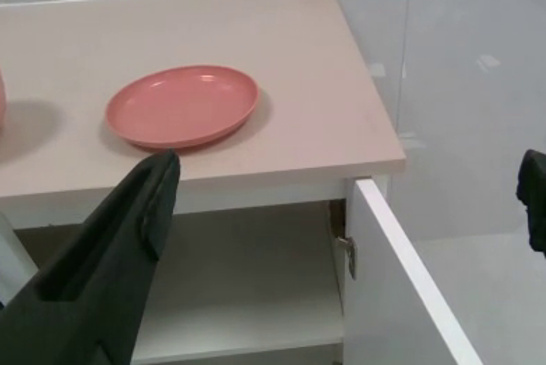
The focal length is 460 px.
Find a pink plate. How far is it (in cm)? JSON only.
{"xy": [178, 109], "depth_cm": 53.2}
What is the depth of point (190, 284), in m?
0.77
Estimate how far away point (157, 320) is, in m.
0.72
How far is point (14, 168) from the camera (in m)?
0.46
